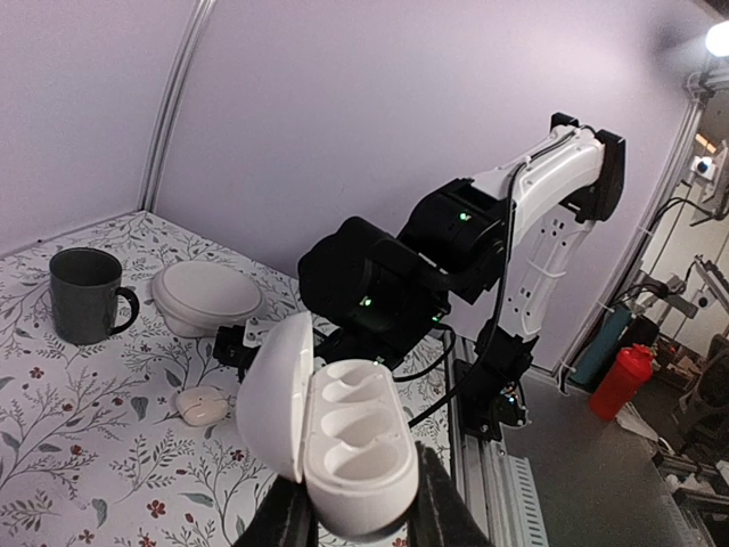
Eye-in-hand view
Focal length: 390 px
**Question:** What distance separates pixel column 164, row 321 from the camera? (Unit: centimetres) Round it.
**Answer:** 48 centimetres

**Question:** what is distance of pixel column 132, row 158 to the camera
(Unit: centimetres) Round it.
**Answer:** 70 centimetres

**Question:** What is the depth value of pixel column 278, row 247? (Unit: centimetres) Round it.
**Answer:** 80 centimetres

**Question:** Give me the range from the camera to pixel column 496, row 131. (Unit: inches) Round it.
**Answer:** 26 inches

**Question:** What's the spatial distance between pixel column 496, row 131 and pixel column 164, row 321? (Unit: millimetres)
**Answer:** 637 millimetres

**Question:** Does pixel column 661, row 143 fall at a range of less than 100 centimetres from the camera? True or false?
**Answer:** True

